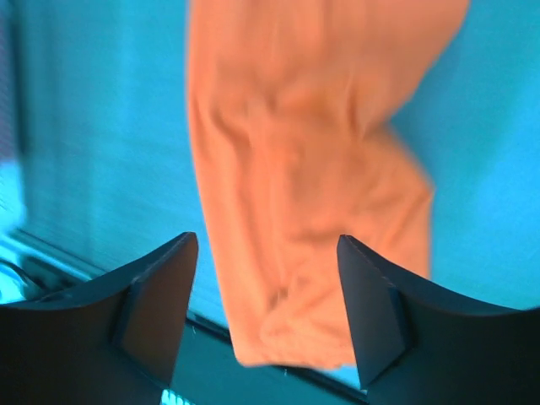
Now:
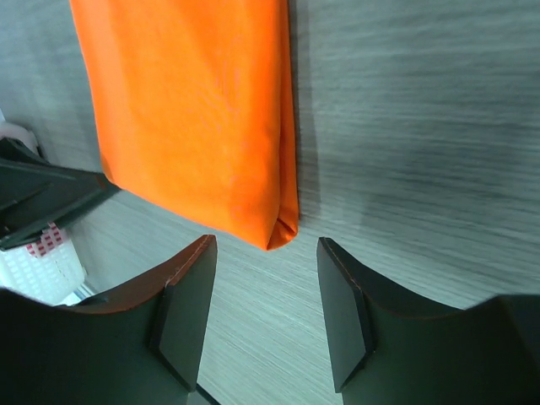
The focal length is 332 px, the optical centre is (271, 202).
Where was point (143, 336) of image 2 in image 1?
on the gripper
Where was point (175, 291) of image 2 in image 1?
on the gripper
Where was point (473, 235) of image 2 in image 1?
out of view
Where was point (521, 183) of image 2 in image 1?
out of view
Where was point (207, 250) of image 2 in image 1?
on the gripper
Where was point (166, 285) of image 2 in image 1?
on the gripper
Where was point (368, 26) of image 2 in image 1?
out of view
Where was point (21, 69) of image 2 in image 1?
out of view
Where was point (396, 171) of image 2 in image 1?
out of view
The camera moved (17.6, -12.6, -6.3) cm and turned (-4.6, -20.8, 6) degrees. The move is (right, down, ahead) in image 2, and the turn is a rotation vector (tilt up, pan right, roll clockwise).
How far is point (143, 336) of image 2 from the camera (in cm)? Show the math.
Same point in image 1: it moves with the camera, so can't triangulate
Depth ≈ 6.5 cm
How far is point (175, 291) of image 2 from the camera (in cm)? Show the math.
Same point in image 1: it moves with the camera, so can't triangulate
Depth ≈ 8.5 cm
